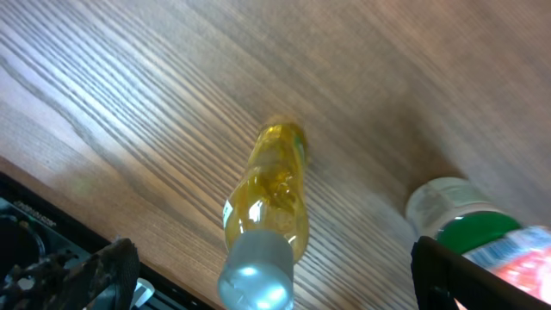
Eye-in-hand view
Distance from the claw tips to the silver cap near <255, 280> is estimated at 2 centimeters.
